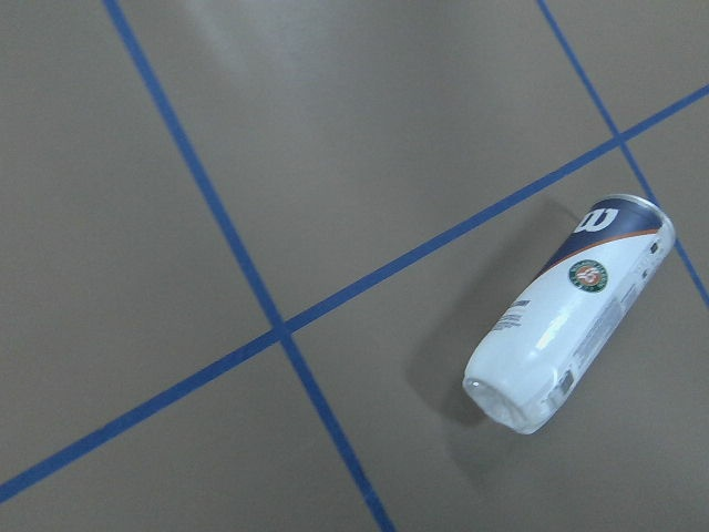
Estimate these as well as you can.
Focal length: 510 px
<question>How far off is the spot at pixel (499,136) from whoever took this picture? Measure in inches.</question>
<answer>~19.2 inches</answer>
<question>So how far away from us is the spot at pixel (261,498) in this picture? Measure in inches.</question>
<answer>~14.3 inches</answer>
<question>30 inches: is the spot at pixel (201,294) farther than that from the camera? Reply YES or NO.</question>
<answer>NO</answer>
<question>In three-dimensional space, how far apart are the spot at pixel (447,501) and the spot at pixel (349,125)? Measure in inches.</question>
<answer>~12.5 inches</answer>
<question>Distance of the spot at pixel (62,75) from the lens? Measure in inches.</question>
<answer>~14.8 inches</answer>
<question>Depth reading at the spot at pixel (468,53)? Measure in inches.</question>
<answer>~19.5 inches</answer>
<question>What distance is there between the spot at pixel (62,75) and the spot at pixel (261,498)? Measure in inches.</question>
<answer>~13.3 inches</answer>
